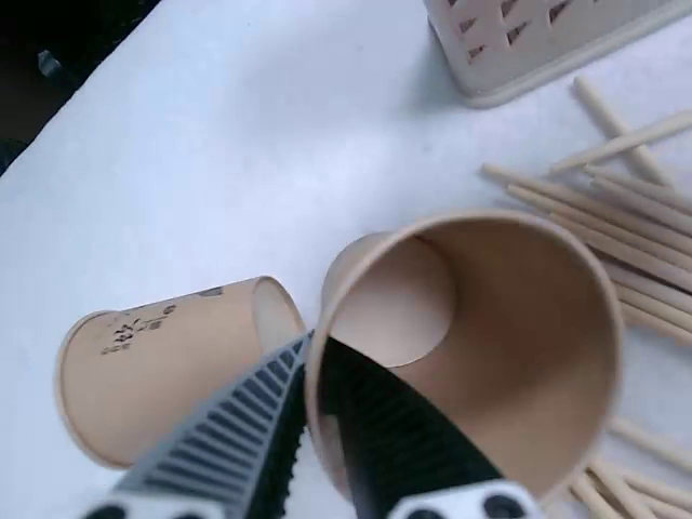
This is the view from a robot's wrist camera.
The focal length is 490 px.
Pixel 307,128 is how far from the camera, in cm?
26 cm

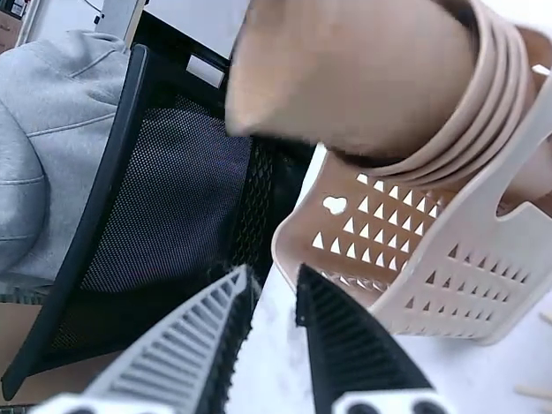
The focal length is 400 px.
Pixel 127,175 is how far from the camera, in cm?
47 cm

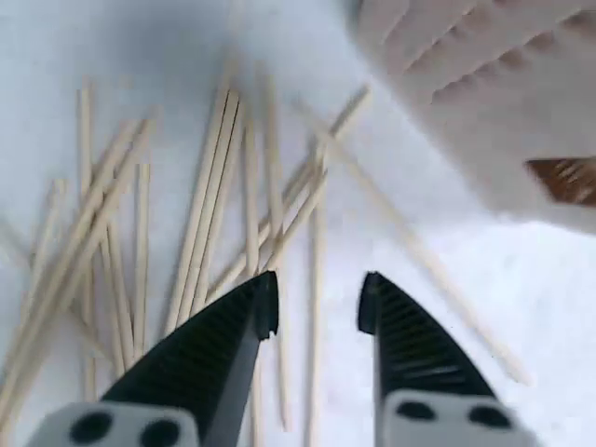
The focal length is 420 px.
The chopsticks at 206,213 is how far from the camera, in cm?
22 cm

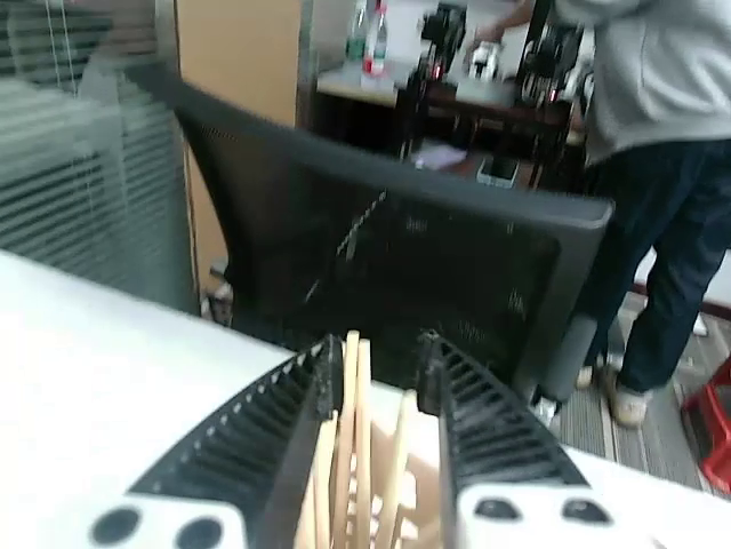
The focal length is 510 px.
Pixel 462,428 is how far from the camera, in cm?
10 cm

